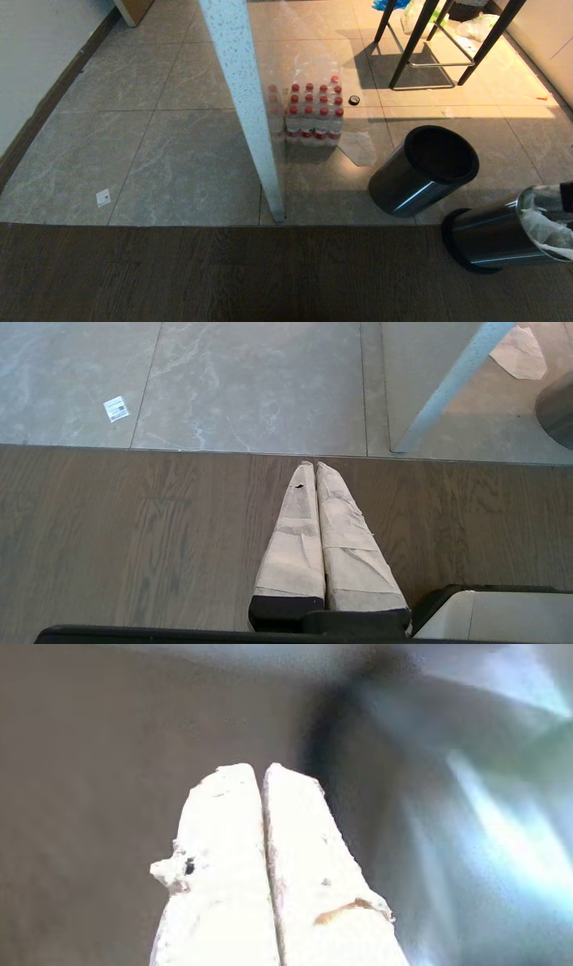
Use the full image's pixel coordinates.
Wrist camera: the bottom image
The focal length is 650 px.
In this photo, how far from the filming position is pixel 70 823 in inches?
22.83

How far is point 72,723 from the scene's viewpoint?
562 mm

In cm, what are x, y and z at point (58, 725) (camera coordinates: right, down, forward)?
(-20.6, -7.1, 56.2)

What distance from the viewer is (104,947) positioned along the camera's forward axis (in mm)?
606

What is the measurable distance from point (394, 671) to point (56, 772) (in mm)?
311

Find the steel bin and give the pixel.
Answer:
[523, 841]

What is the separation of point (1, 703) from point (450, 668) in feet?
1.291

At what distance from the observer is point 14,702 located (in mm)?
555

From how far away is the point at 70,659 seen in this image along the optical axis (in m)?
0.552

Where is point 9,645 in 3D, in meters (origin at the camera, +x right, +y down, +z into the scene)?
(-0.244, -0.141, 0.546)

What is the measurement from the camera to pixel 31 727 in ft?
1.840

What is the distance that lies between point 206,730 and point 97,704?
0.099 m

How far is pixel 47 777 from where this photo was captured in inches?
22.44

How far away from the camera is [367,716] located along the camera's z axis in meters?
0.579
